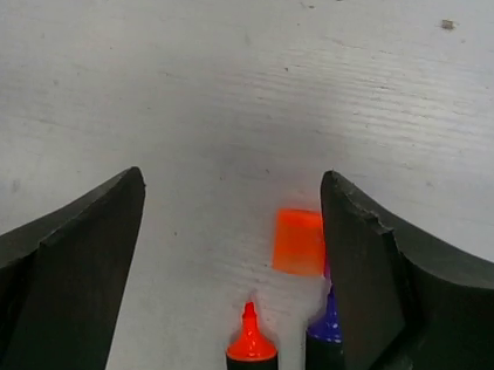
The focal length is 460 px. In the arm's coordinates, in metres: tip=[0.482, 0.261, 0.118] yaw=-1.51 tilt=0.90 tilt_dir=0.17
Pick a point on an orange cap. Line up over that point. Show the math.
Orange cap: pixel (299, 244)
Where the gripper would land: (264, 162)
Gap right in the image ≈ 0.019 m
Gap up in the image ≈ -0.040 m
Image right, in the arm's axes = (cos(yaw), sin(yaw)) = (cos(-1.51), sin(-1.51)) = (0.061, -0.998)
Image up, in the arm's axes = (-sin(yaw), cos(yaw)) = (0.998, 0.061)
Move = gap right × image right + gap up × image up = 0.019 × (0.061, -0.998) + (-0.040) × (0.998, 0.061) = (-0.039, -0.021) m
Target = tip + move = (0.482, 0.261) + (-0.039, -0.021) = (0.443, 0.240) m
Length of the move = √((-0.039)² + (-0.021)²) = 0.044 m
Lined up already (within 0.02 m)? 0.044 ≥ 0.02, so no
